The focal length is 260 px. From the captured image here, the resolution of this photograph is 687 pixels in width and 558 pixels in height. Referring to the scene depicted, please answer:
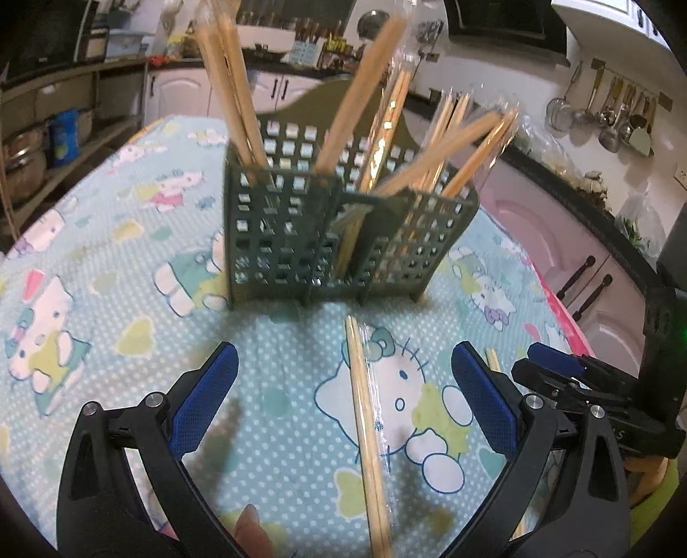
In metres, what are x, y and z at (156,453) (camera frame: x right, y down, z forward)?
(-0.047, 0.046, 0.043)

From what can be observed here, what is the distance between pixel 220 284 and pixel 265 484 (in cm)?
14.5

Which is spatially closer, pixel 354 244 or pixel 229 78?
pixel 229 78

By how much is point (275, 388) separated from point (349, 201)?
120 mm

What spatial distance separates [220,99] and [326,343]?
161mm

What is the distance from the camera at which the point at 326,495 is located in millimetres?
105

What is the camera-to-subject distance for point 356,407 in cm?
15.1

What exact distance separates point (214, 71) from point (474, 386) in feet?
0.520

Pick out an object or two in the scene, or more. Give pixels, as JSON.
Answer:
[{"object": "dark green lattice utensil holder", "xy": [344, 232]}]

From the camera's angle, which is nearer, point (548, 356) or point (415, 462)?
point (415, 462)

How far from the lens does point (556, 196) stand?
419 millimetres

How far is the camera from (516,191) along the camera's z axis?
527 millimetres

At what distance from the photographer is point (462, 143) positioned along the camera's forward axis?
0.120 meters

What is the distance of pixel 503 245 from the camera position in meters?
0.419

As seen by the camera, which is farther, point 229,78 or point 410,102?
point 410,102

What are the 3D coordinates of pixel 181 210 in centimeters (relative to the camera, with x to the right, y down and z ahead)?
(-17.0, -6.6, 23.8)

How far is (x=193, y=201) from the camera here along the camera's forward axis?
0.255 meters

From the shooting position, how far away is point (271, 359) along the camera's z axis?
159mm
